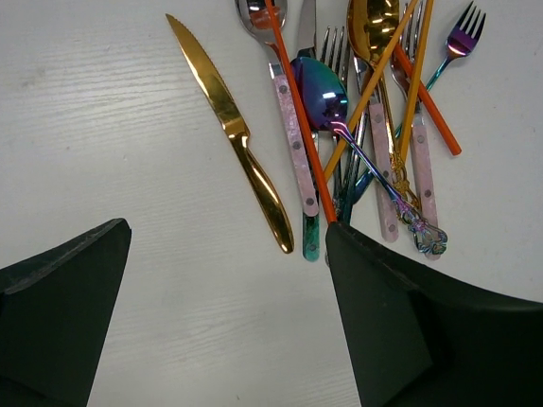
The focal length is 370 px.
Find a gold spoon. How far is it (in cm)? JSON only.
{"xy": [374, 13], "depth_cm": 26.2}
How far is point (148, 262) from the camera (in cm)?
29.7
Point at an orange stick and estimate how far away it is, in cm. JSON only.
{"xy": [306, 134], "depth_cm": 29.5}
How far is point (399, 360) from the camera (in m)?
0.083
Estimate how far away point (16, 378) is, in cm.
7.7
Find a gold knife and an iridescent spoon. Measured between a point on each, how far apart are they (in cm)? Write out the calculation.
Gold knife: pixel (205, 73), depth ≈ 29.9 cm
Iridescent spoon: pixel (322, 89), depth ≈ 28.8 cm
Difference across the image ≈ 9.3 cm
Depth difference = 29.9 − 28.8 = 1.1 cm
Distance = √(difference across the image² + depth difference²) = √(9.3² + 1.1²) = 9.4 cm
